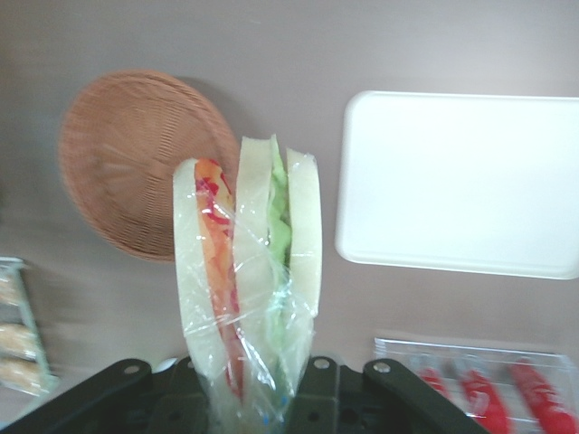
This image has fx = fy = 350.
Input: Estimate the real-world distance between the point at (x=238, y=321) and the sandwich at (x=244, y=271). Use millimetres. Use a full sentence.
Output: The sandwich at (x=244, y=271) lies at a distance from the point at (x=238, y=321) of about 16mm.
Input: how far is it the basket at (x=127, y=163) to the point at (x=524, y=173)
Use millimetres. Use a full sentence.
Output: Measured in 3D, the distance from the basket at (x=127, y=163) to the point at (x=524, y=173) is 607mm.
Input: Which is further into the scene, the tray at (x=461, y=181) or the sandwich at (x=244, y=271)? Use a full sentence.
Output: Of the tray at (x=461, y=181) and the sandwich at (x=244, y=271), the one sitting further away is the tray.
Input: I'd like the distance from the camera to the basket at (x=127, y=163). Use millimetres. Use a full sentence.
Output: Relative to the camera, the basket at (x=127, y=163) sits at a depth of 569mm.
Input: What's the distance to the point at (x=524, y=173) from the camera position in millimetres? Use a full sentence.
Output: The estimated depth of the point at (x=524, y=173) from the camera is 502mm.
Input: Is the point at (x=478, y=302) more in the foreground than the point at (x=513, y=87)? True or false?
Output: False
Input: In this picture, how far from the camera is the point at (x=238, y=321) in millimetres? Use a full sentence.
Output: The range from the camera to the point at (x=238, y=321) is 115mm.
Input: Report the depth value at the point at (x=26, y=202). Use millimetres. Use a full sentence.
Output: Along the camera's viewing axis, the point at (x=26, y=202) is 639mm out.
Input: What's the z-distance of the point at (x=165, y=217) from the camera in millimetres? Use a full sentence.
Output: The depth of the point at (x=165, y=217) is 593mm.
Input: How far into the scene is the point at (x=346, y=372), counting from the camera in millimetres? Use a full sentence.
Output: The z-distance from the camera to the point at (x=346, y=372) is 113mm.
